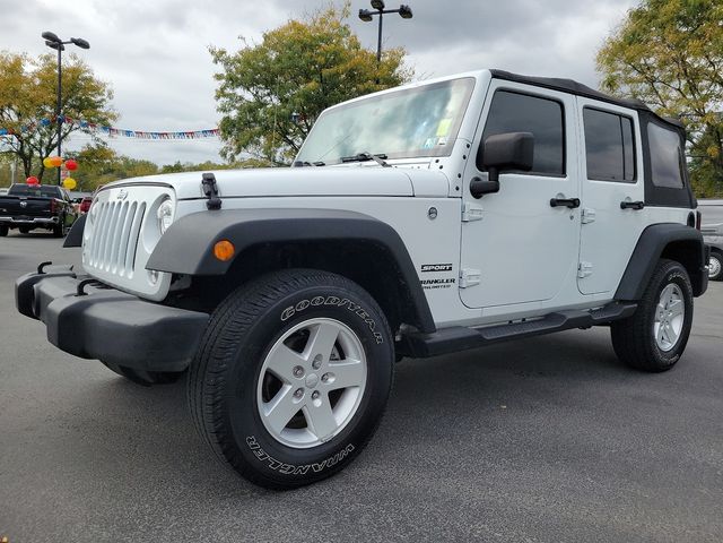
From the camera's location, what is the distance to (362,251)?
8.54ft

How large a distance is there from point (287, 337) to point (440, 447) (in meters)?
1.07

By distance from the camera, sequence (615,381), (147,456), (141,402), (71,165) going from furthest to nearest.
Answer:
(71,165), (615,381), (141,402), (147,456)

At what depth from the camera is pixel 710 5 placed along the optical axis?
19062 mm

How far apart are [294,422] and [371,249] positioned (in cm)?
84

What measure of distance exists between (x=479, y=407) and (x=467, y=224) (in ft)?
3.98

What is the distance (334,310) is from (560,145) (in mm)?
1996

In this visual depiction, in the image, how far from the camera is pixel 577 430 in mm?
3104

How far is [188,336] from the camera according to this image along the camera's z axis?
2.04 m

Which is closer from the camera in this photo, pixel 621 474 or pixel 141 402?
pixel 621 474

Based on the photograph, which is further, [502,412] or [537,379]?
[537,379]

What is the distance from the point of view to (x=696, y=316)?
7188mm

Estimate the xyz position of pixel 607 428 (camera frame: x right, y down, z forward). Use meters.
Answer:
(1.36, 0.87, 3.15)

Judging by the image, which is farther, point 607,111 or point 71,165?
point 71,165

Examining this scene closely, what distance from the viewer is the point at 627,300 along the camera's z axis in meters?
3.94

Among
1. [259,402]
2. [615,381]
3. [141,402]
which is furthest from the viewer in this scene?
[615,381]

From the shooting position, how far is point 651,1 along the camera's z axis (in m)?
21.0

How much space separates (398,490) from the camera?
2379 mm

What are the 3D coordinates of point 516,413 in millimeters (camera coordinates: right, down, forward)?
(920, 839, 3367)

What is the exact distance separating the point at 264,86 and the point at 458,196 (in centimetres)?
1763

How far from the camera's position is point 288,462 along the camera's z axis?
89.4 inches

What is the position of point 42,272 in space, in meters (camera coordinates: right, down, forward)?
(-1.77, 0.00, 3.15)

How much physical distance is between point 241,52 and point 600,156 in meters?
18.0
